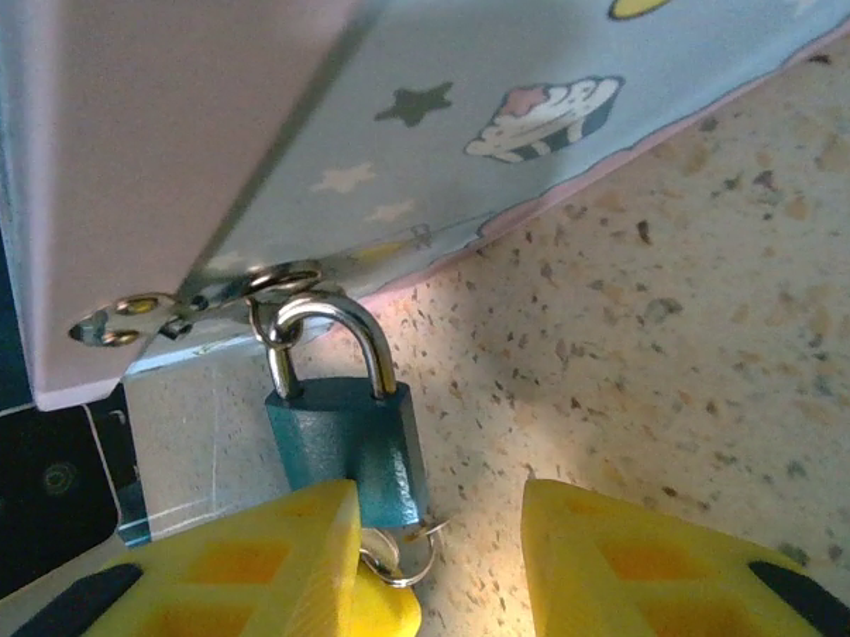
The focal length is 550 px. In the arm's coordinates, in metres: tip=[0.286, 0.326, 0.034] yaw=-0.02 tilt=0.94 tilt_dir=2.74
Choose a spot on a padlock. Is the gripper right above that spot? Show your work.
Padlock: at (348, 437)
Going straight down, the gripper lands at: (440, 509)
Offset right in the image ~ -0.009 m
Offset up in the image ~ 0.013 m
Image right, in the arm's axes = (cos(yaw), sin(yaw)) = (cos(-0.02), sin(-0.02)) = (1.000, -0.020)
Image up, in the arm's axes = (-sin(yaw), cos(yaw)) = (0.020, 1.000)
Move = offset right * image right + offset up * image up = -0.009 * (1.000, -0.020) + 0.013 * (0.020, 1.000) = (-0.009, 0.013) m
Goal = tip + move = (0.286, 0.326) + (-0.009, 0.013) = (0.277, 0.339) m
Distance to move = sqrt((-0.009)**2 + 0.013**2) = 0.016 m
Lined up (within 0.02 m)? 0.016 < 0.02, so yes
